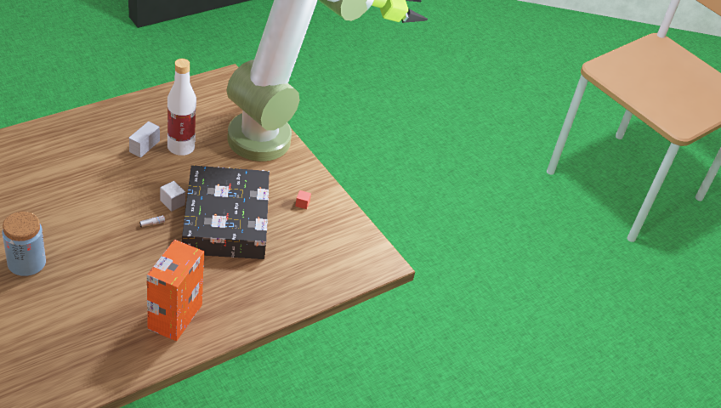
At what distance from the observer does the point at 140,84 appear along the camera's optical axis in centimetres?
359.8

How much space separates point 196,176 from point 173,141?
139 mm

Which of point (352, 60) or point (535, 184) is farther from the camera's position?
point (352, 60)

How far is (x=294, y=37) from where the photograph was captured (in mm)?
2093

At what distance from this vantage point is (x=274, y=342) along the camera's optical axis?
2.86 meters

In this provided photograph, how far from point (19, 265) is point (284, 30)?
0.70 m

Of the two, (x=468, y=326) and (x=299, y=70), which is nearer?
(x=468, y=326)

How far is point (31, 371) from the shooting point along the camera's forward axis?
5.837ft

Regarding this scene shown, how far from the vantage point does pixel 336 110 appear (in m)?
3.65

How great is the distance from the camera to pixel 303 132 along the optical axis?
11.594 ft

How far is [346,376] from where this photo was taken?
110.81 inches

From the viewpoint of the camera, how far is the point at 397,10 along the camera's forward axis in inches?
93.35

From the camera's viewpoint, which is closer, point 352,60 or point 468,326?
point 468,326

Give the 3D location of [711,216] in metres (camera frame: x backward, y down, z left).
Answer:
(-3.508, 0.043, -1.224)

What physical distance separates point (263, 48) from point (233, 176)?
0.28 meters

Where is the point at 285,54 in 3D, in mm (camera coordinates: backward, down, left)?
(-2109, -313, 158)

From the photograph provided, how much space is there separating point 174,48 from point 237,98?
5.554 feet
